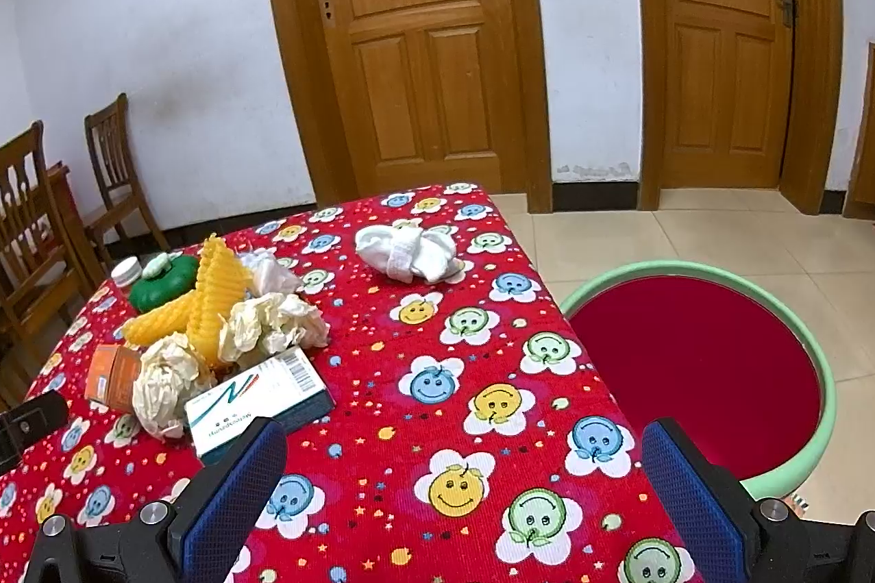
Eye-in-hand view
- How wide should I open the fingers to get around the cloth at [407, 251]? Tell me briefly.
- Side to side, the width of the cloth at [407, 251] is about 4.5 cm.
- Looking at this picture, how long is the cloth at [407, 251]? Tell me briefly.
- The longest visible dimension of the cloth at [407, 251] is 7.5 cm.
- What's the camera depth reading for the cloth at [407, 251]? Tell me briefly.
- The camera sees the cloth at [407, 251] at a depth of 31.6 cm.
